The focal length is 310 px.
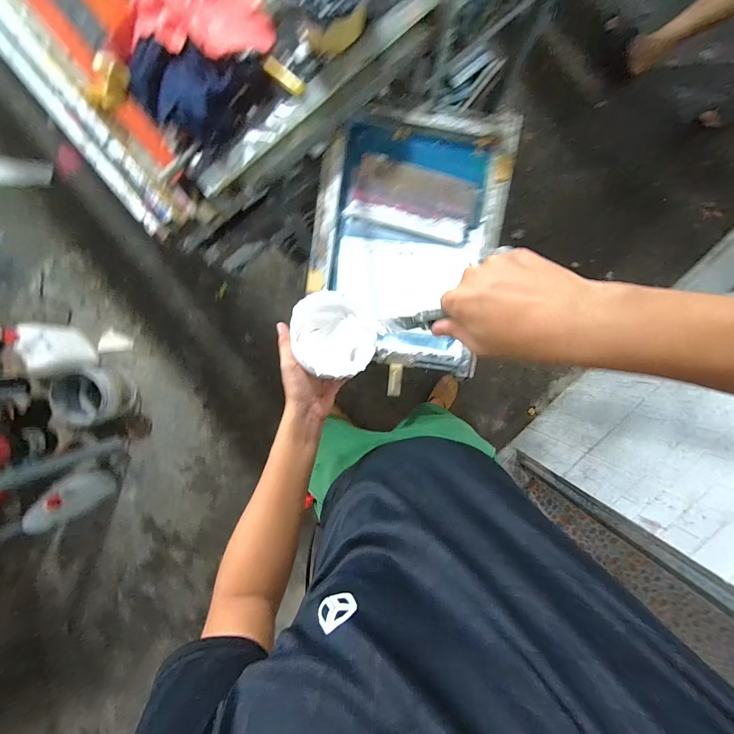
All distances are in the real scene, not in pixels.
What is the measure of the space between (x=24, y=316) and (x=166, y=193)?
1457mm

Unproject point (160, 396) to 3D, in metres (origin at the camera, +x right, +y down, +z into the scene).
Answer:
(-0.949, 0.135, 1.447)

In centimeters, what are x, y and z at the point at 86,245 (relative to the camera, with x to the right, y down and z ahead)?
(-130.1, -56.5, 145.9)

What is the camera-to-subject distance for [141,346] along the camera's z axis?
1.451 metres

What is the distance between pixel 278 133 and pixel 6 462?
60.57 inches

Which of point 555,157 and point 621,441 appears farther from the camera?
point 555,157

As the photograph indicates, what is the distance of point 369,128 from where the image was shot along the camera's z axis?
675mm

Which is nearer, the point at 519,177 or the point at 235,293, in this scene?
the point at 235,293

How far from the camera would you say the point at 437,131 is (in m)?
0.692

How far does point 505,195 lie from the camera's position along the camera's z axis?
2.262 feet

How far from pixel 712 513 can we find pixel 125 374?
77.47 inches

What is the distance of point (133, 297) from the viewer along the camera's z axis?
1.473m

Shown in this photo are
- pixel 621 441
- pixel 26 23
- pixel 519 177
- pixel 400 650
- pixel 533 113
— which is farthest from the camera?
pixel 519 177

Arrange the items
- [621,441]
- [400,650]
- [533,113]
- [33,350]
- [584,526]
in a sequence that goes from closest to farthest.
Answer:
[400,650], [621,441], [33,350], [584,526], [533,113]

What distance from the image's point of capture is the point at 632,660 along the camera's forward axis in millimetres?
167

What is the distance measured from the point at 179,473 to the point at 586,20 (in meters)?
2.835

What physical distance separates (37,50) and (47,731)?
112.93 inches

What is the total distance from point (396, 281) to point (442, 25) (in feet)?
1.542

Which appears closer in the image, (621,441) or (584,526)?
(621,441)

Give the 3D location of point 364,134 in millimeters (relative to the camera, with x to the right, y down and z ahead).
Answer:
(-5, -500, 678)

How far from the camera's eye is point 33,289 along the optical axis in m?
1.432

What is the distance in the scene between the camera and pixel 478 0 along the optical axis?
60.8cm

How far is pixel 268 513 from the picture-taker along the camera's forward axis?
39.5 centimetres
